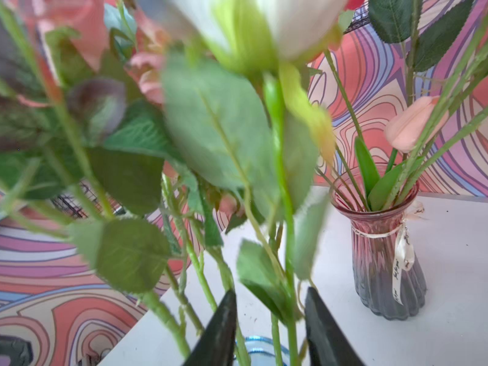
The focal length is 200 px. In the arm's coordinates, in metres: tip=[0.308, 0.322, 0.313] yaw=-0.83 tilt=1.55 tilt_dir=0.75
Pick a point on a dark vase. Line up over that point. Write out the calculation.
Dark vase: at (373, 252)
Spot straight below the gripper: (264, 299)
Gap right in the image ≈ 0.088 m
Gap up in the image ≈ 0.133 m
Image right, in the arm's axes = (cos(yaw), sin(yaw)) = (cos(-0.83), sin(-0.83)) = (0.675, -0.738)
Image up, in the arm's axes = (-sin(yaw), cos(yaw)) = (0.738, 0.675)
Move = gap right * image right + gap up * image up = 0.088 * (0.675, -0.738) + 0.133 * (0.738, 0.675) = (0.158, 0.025) m
Goal = tip + move = (0.308, 0.322) + (0.158, 0.025) = (0.466, 0.347) m
Length of the move = sqrt(0.158^2 + 0.025^2) = 0.160 m
Lined up already (within 0.02 m)? 0.160 >= 0.02, so no
